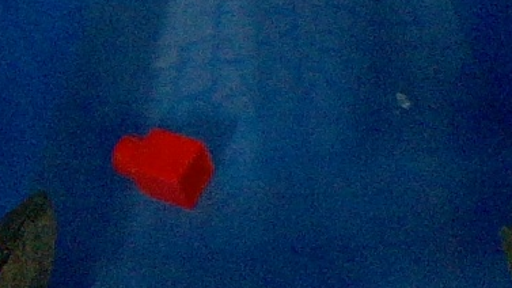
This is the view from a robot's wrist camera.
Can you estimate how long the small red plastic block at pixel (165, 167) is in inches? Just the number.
2.5
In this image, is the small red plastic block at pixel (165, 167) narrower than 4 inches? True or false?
True
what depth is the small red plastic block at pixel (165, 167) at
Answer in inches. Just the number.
12.5
